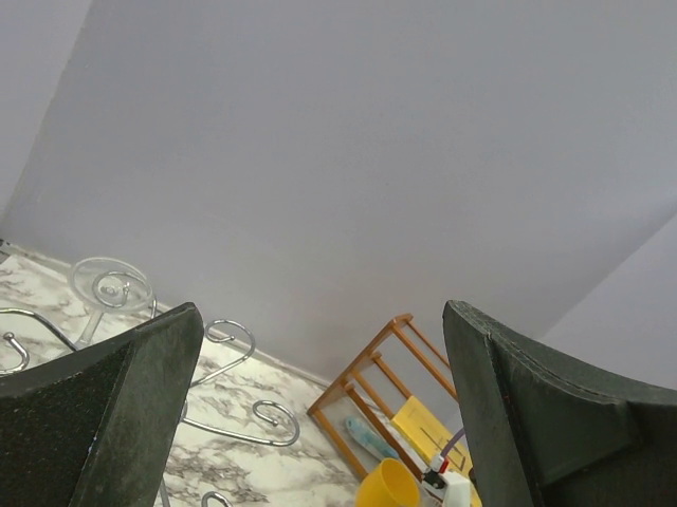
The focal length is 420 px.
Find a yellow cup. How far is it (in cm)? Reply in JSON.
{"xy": [398, 483], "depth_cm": 70.1}
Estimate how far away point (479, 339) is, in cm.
11.1
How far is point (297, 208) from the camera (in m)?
0.83
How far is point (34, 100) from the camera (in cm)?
63.2
